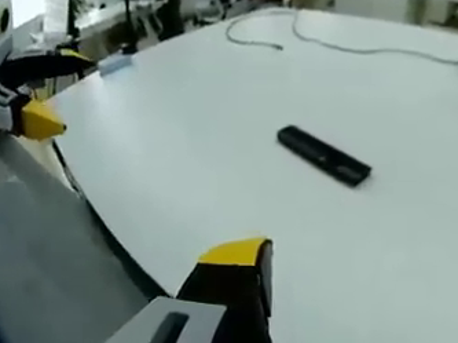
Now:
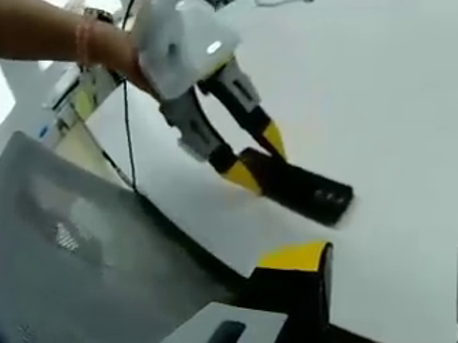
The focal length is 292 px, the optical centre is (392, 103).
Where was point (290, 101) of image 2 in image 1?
[246, 149]
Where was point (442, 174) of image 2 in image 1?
[382, 246]
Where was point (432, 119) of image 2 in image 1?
[378, 193]
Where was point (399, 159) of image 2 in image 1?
[344, 226]
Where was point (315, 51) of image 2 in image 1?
[276, 103]
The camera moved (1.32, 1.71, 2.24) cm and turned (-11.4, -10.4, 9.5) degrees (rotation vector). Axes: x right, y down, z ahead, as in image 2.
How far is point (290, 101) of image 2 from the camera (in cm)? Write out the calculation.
Same point in image 1: (246, 149)
Lens distortion: too large to triangulate
Depth ≈ 38.4 cm
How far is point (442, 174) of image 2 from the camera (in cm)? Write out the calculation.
Same point in image 1: (382, 246)
Lens distortion: too large to triangulate
Depth ≈ 26.3 cm
